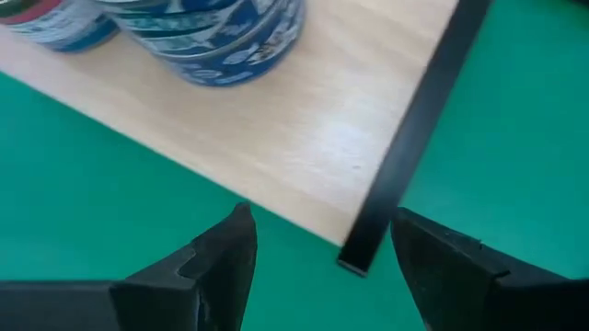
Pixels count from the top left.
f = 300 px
Estimate the distance from the camera to the spot at pixel [571, 152]. In m, please. 0.250 m
Estimate the distance from the camera to the spot at pixel [34, 199]. In m, please. 0.326 m
Estimate the distance from the camera to the spot at pixel [508, 209]. In m, please. 0.249 m
Estimate the distance from the camera to the spot at pixel [179, 262]. In m, please. 0.065 m
